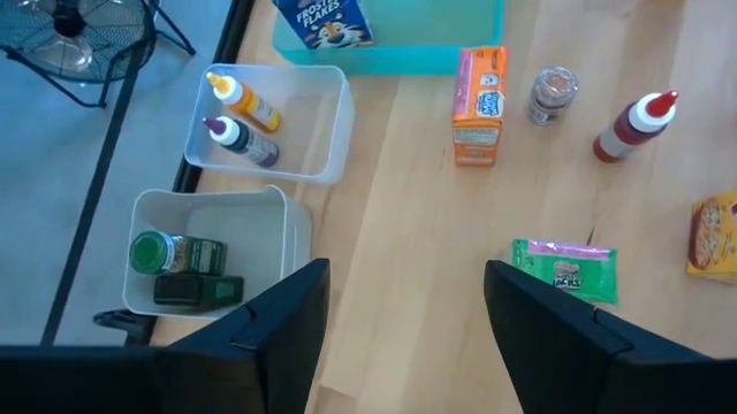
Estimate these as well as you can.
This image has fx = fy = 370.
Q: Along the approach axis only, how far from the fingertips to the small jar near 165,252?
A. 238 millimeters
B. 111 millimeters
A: A
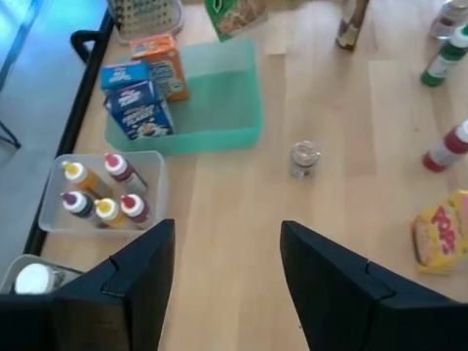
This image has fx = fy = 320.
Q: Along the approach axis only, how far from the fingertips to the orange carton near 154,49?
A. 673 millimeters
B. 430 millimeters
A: B
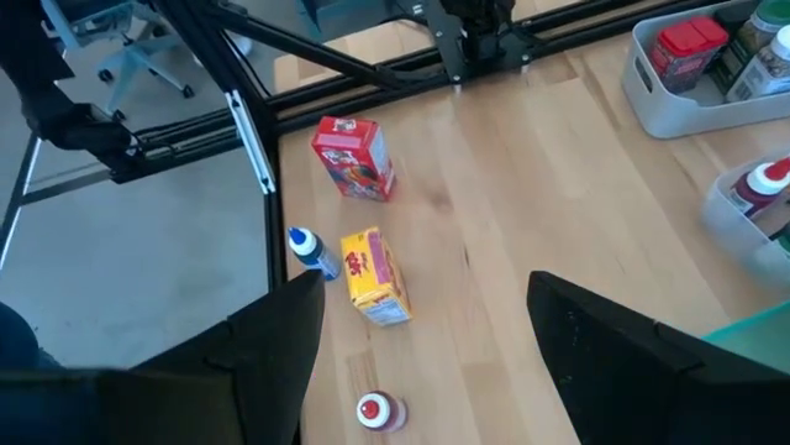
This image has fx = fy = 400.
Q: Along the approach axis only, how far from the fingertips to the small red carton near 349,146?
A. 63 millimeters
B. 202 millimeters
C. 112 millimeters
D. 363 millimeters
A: D
